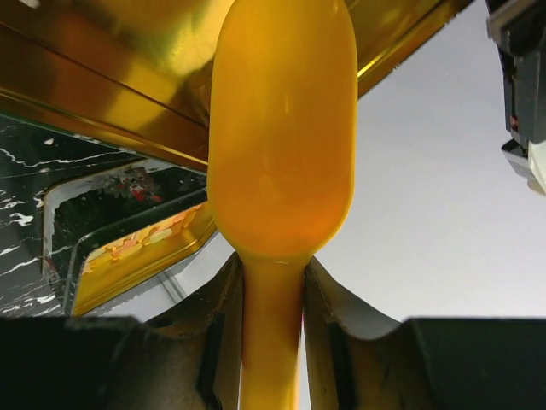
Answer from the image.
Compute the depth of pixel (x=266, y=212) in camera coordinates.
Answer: ~121 mm
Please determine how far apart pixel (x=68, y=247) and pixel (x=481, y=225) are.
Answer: ~483 mm
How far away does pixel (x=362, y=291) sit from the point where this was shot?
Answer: ~91 mm
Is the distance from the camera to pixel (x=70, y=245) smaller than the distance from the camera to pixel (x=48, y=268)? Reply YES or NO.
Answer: YES
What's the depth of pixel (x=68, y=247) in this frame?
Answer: ~233 mm
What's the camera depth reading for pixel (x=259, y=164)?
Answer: ~118 mm
